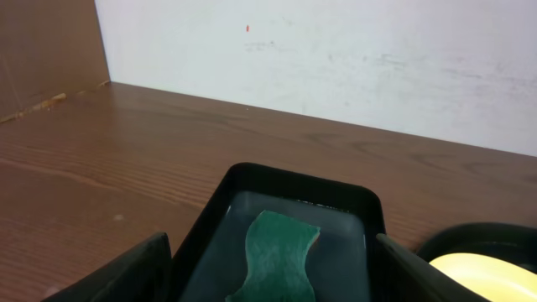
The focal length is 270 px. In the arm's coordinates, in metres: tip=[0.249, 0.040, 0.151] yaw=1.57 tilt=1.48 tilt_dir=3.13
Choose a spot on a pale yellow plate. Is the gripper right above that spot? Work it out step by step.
Pale yellow plate: at (497, 279)
Spot straight below the gripper: below the image
Gap right in the image ≈ 0.246 m
Gap up in the image ≈ 0.102 m
Image right, in the arm's axes = (cos(yaw), sin(yaw)) = (cos(1.57), sin(1.57)) = (0.001, 1.000)
Image up, in the arm's axes = (-sin(yaw), cos(yaw)) = (-1.000, 0.001)
Move = gap right × image right + gap up × image up = 0.246 × (0.001, 1.000) + 0.102 × (-1.000, 0.001) = (-0.102, 0.246) m
Goal = tip + move = (0.249, 0.040) + (-0.102, 0.246) = (0.147, 0.286) m
Length of the move = √((-0.102)² + 0.246²) = 0.266 m
Lined up (within 0.02 m)? 0.266 ≥ 0.02, so no
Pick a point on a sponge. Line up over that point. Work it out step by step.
Sponge: at (280, 236)
Spot straight below the gripper: below the image
Gap right in the image ≈ 0.025 m
Gap up in the image ≈ 0.124 m
Image right, in the arm's axes = (cos(yaw), sin(yaw)) = (cos(1.57), sin(1.57)) = (0.001, 1.000)
Image up, in the arm's axes = (-sin(yaw), cos(yaw)) = (-1.000, 0.001)
Move = gap right × image right + gap up × image up = 0.025 × (0.001, 1.000) + 0.124 × (-1.000, 0.001) = (-0.124, 0.025) m
Goal = tip + move = (0.249, 0.040) + (-0.124, 0.025) = (0.125, 0.065) m
Length of the move = √((-0.124)² + 0.025²) = 0.126 m
Lined up to begin with (within 0.02 m)? 0.126 ≥ 0.02, so no
